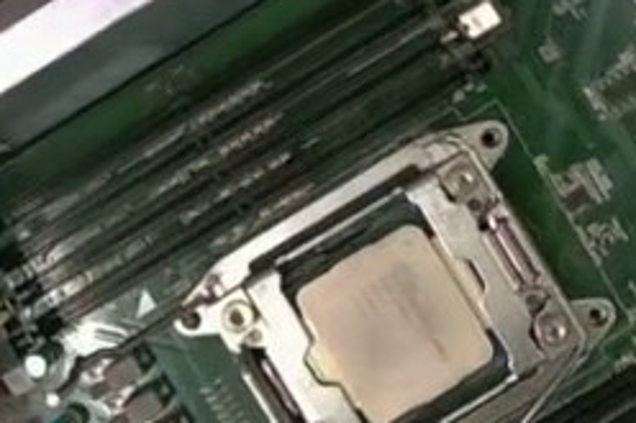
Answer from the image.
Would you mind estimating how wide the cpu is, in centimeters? 4.4 centimeters
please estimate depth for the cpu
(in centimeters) Close to 26.5 centimeters.
